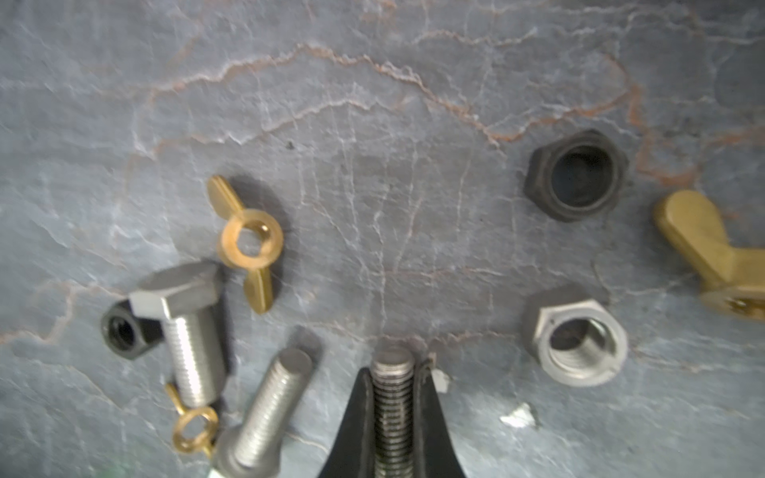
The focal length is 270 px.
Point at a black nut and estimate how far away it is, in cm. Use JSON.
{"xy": [577, 168], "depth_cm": 7.7}
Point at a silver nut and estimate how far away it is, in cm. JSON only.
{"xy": [575, 337], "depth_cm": 8.6}
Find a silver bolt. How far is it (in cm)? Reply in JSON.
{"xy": [248, 447], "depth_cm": 9.8}
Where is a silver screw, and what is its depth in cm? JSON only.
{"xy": [391, 371], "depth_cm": 8.5}
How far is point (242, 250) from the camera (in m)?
0.105
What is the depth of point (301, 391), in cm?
10.0
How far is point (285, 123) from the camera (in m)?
0.095
